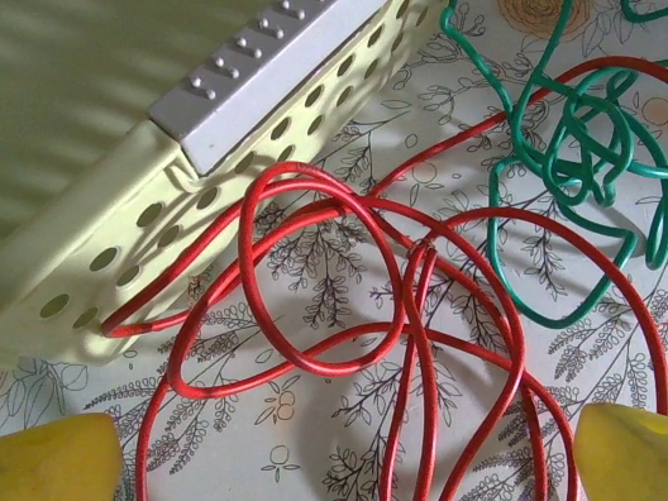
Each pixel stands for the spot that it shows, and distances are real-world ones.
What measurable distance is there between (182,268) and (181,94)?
2.27 inches

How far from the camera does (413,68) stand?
0.197 m

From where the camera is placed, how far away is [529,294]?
0.164 meters

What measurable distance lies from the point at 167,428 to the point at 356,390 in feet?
0.198

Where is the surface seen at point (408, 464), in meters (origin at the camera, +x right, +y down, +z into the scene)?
(0.022, 0.065, 0.148)

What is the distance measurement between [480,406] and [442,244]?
0.055 m

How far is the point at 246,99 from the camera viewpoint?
0.098m

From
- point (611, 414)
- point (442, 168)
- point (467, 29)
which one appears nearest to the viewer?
point (611, 414)

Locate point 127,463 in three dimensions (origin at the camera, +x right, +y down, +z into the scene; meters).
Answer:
(-0.064, 0.066, 0.150)

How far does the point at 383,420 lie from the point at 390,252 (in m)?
0.052

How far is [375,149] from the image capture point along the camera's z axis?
185 millimetres

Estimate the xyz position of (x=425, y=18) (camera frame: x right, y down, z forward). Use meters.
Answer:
(0.034, -0.086, 0.182)

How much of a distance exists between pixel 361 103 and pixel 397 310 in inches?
3.19

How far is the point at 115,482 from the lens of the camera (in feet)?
0.310

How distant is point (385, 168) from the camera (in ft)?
0.597

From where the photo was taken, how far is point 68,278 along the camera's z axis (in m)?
0.100

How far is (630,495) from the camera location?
0.076 metres

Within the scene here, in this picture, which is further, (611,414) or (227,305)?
(227,305)

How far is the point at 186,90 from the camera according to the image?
0.095m

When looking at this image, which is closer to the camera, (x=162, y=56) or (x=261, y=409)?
(x=261, y=409)

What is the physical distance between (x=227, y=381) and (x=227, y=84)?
98mm

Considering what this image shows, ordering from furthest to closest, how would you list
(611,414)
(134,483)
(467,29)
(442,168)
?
(467,29) > (442,168) > (134,483) > (611,414)

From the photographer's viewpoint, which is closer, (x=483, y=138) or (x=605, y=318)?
(x=605, y=318)
